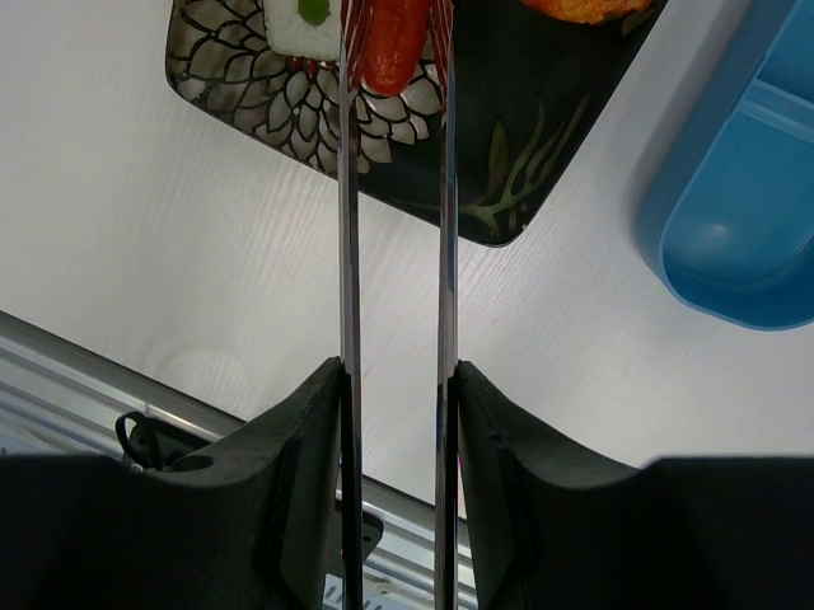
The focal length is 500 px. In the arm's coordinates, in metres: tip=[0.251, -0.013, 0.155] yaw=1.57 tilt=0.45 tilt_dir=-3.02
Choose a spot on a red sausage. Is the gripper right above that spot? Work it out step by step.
Red sausage: pixel (397, 34)
Spot straight below the gripper: (422, 238)
Gap right in the image ≈ -0.011 m
Gap up in the image ≈ 0.100 m
Image right, in the arm's axes = (cos(yaw), sin(yaw)) = (cos(1.57), sin(1.57)) = (0.001, 1.000)
Image up, in the arm's axes = (-sin(yaw), cos(yaw)) = (-1.000, 0.001)
Move = gap right × image right + gap up × image up = -0.011 × (0.001, 1.000) + 0.100 × (-1.000, 0.001) = (-0.100, -0.011) m
New position = tip + move = (0.251, -0.013) + (-0.100, -0.011) = (0.151, -0.024) m
Length of the move = √((-0.100)² + (-0.011)²) = 0.101 m
Lined up (within 0.02 m)? 0.101 ≥ 0.02, so no
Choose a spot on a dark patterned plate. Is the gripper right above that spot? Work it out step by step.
Dark patterned plate: pixel (538, 76)
Spot straight below the gripper: (422, 238)
Gap right in the image ≈ 0.054 m
Gap up in the image ≈ 0.084 m
Image right, in the arm's axes = (cos(yaw), sin(yaw)) = (cos(1.57), sin(1.57)) = (0.001, 1.000)
Image up, in the arm's axes = (-sin(yaw), cos(yaw)) = (-1.000, 0.001)
Move = gap right × image right + gap up × image up = 0.054 × (0.001, 1.000) + 0.084 × (-1.000, 0.001) = (-0.084, 0.054) m
New position = tip + move = (0.251, -0.013) + (-0.084, 0.054) = (0.167, 0.041) m
Length of the move = √((-0.084)² + 0.054²) = 0.100 m
Lined up (within 0.02 m)? 0.100 ≥ 0.02, so no
